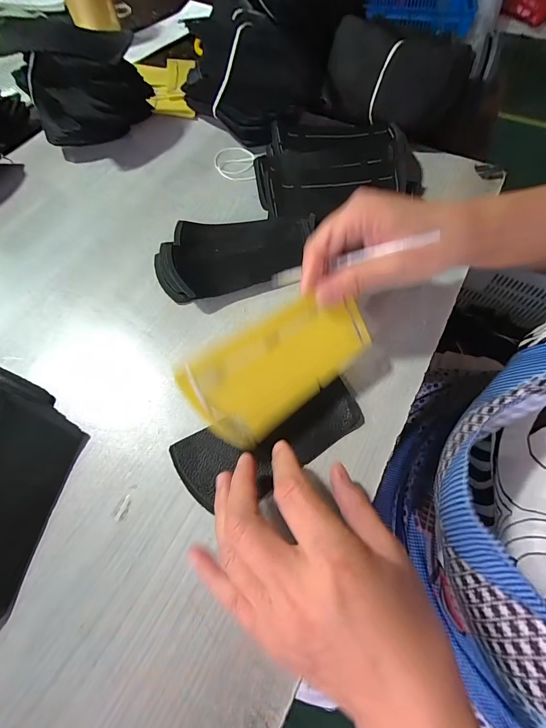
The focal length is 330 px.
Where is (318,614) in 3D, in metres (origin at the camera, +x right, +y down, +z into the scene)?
(0.022, 0.120, 0.159)

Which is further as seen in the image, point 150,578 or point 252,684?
point 150,578

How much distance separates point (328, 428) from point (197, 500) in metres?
0.111

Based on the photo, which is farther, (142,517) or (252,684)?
(142,517)

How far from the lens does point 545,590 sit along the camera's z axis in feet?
0.537

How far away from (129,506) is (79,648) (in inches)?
3.18

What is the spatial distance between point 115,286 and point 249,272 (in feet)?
0.450

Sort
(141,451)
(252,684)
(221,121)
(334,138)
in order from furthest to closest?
(221,121)
(334,138)
(141,451)
(252,684)

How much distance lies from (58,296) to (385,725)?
39.4cm

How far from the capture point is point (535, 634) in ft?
0.532

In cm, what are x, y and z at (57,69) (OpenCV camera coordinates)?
(-23.7, -32.5, 36.7)

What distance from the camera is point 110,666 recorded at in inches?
7.77

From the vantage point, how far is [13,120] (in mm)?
430

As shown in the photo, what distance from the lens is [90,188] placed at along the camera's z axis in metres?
0.401

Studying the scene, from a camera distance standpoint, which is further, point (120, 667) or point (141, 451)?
point (141, 451)

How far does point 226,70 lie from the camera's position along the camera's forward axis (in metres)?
0.393

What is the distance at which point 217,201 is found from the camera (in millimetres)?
388

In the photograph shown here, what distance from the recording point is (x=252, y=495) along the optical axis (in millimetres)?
198

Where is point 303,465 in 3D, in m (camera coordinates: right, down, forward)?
(0.023, 0.077, 0.251)

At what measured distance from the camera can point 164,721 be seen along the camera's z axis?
7.40 inches

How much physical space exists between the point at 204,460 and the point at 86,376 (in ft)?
0.435

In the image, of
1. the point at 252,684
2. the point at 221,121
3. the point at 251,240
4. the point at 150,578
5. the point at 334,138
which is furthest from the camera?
the point at 221,121

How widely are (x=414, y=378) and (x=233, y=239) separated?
22.5 centimetres
